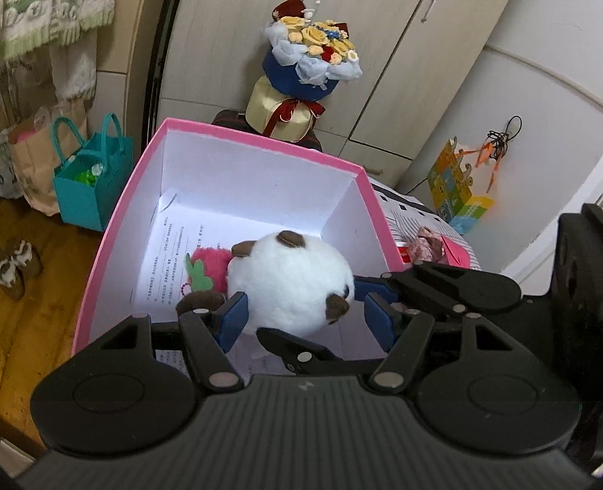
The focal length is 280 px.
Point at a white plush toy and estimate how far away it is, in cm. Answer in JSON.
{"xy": [290, 283], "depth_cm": 14.9}
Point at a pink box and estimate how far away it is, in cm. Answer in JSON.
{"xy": [113, 234], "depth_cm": 14.0}
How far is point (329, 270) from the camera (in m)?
0.157
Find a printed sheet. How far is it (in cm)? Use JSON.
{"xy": [170, 256], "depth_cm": 25.5}
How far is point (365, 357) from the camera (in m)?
0.225
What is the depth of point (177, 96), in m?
0.788
